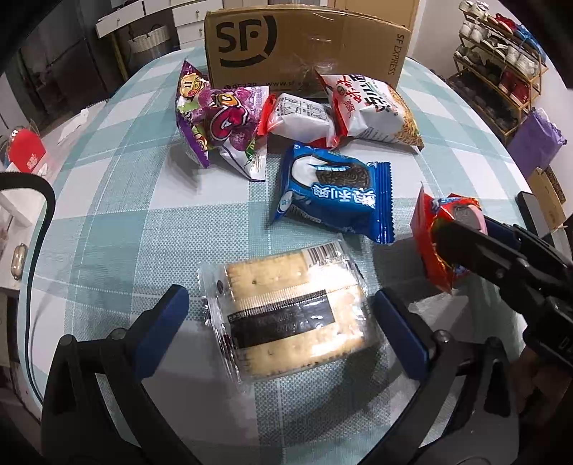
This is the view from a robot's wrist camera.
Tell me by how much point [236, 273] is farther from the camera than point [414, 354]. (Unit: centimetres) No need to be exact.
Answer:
6
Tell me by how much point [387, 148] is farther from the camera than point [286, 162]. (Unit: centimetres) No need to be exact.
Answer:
4
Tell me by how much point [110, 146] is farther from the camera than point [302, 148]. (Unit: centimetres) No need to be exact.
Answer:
5
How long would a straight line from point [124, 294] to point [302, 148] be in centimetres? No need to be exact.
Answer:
17
